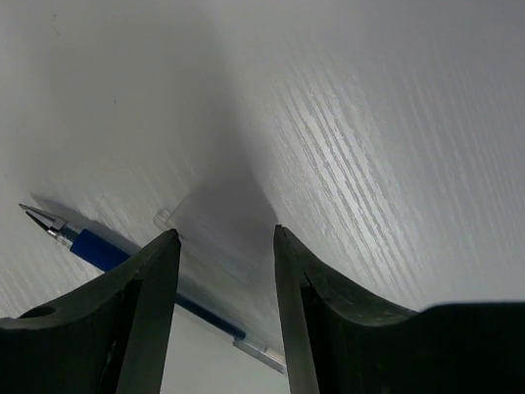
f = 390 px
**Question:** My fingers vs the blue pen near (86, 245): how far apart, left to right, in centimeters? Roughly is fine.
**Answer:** 5 centimeters to the left.

